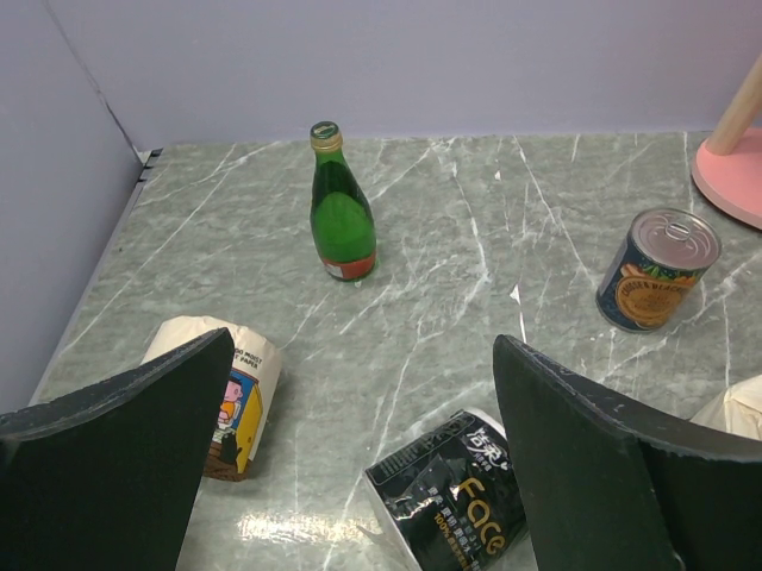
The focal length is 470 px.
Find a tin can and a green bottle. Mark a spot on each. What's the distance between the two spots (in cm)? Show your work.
Tin can: pixel (670, 246), depth ≈ 40.6 cm
Green bottle: pixel (339, 214), depth ≈ 46.3 cm
Difference across the image ≈ 29.8 cm
Depth difference = 46.3 − 40.6 = 5.7 cm
Straight-line distance = √(difference across the image² + depth difference²) = √(29.8² + 5.7²) = 30.3 cm
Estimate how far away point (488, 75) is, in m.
0.62
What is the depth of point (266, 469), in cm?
42.0
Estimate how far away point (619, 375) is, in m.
0.45
